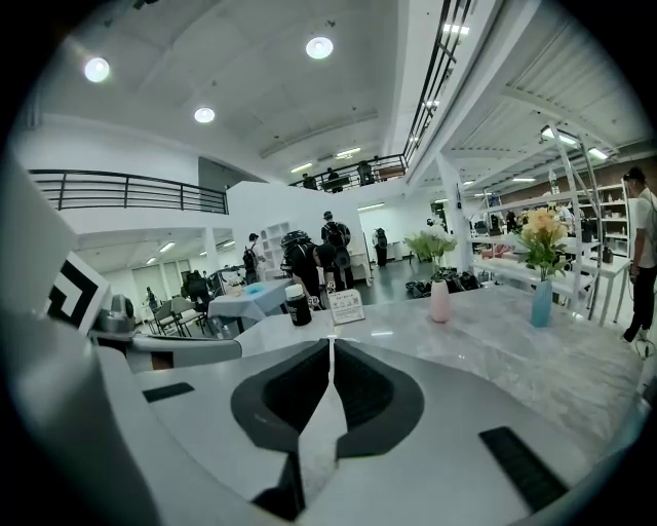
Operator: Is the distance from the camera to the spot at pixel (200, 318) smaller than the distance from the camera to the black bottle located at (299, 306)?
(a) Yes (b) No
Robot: b
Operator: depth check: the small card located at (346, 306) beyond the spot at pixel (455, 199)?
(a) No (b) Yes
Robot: a
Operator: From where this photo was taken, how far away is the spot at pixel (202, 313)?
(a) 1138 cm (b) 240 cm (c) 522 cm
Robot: b
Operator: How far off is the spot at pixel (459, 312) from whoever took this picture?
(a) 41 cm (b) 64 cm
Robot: a
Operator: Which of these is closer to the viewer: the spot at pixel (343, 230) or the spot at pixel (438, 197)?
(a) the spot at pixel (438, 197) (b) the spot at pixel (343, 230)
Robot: b
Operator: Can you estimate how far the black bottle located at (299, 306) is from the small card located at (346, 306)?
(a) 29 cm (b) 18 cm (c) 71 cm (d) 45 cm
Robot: b
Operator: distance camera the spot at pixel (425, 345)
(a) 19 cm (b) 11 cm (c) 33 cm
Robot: c
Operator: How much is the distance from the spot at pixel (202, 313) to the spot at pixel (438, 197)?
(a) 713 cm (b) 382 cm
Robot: a
